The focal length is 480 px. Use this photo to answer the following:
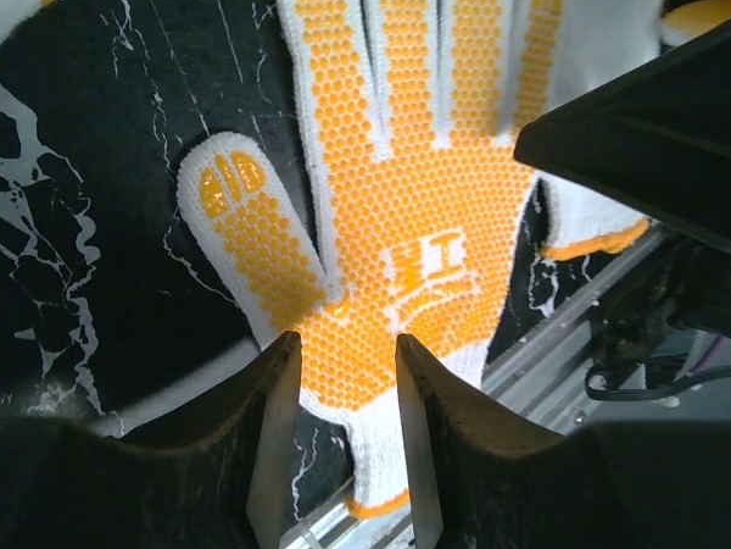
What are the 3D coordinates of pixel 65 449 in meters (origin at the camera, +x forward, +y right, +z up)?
(0.033, -0.021, -0.013)

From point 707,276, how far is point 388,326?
246mm

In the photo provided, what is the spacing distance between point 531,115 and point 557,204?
0.163 ft

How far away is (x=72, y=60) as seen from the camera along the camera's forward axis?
0.115 metres

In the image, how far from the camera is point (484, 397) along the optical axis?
0.310 feet

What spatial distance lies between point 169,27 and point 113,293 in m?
0.074

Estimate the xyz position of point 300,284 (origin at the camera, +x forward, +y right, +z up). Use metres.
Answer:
(0.161, -0.022, -0.004)

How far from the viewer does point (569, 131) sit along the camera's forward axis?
0.160 metres

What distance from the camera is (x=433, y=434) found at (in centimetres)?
7.9

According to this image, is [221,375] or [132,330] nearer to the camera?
[132,330]

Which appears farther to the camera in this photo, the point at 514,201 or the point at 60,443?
the point at 514,201

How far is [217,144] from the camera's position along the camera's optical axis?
13.5 cm

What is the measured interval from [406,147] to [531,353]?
0.492 ft

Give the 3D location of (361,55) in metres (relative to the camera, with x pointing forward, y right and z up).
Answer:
(0.153, -0.001, 0.070)

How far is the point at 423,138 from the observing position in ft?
0.578

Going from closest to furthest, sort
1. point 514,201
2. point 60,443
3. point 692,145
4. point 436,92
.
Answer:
1. point 60,443
2. point 692,145
3. point 436,92
4. point 514,201

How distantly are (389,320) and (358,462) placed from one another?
6.2 cm

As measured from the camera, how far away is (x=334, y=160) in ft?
0.518

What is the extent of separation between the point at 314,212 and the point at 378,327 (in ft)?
0.170

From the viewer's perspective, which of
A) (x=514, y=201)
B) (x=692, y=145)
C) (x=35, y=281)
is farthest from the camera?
(x=514, y=201)

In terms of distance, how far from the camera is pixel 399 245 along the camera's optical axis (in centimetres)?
18.2

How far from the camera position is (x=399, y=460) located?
208 mm

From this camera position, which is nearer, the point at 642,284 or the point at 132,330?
the point at 132,330
